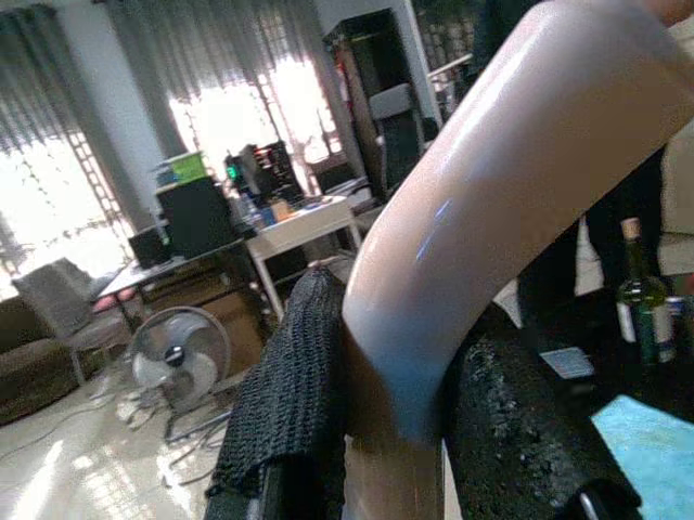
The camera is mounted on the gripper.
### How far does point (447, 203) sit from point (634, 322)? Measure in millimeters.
925 mm

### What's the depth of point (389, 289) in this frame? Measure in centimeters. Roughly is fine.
7 cm

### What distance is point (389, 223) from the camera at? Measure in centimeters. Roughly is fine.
7 cm

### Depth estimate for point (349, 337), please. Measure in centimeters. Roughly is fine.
8 cm

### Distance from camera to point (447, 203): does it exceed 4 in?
No

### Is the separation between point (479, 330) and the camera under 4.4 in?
Yes

